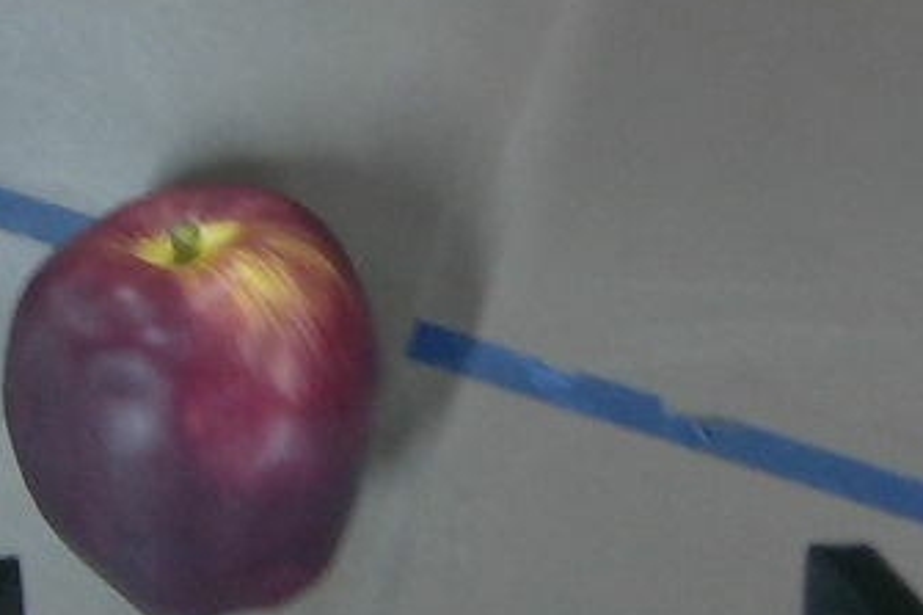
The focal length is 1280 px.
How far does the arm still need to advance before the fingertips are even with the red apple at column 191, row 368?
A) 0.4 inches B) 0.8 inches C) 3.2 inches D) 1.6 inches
C

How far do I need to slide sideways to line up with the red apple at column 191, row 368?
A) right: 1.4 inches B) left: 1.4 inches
B

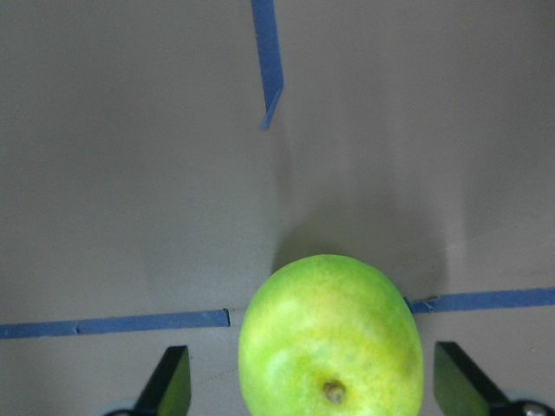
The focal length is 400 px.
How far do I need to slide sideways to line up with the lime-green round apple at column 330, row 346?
Right: 0.3 inches.

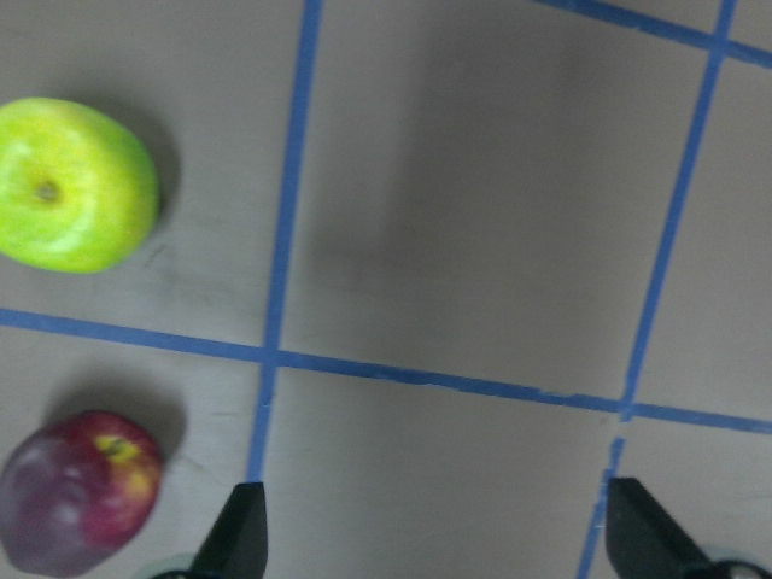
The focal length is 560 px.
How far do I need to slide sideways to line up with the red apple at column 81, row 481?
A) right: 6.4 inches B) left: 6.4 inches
B

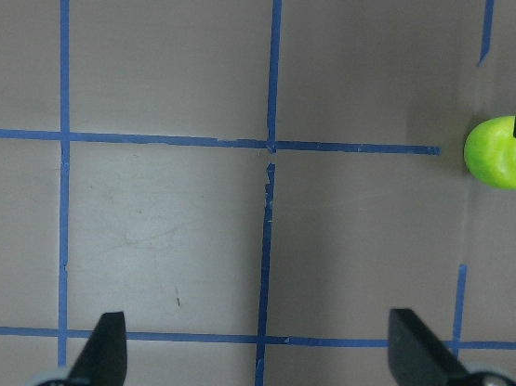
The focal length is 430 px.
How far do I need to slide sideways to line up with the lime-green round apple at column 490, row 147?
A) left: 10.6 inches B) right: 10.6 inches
B

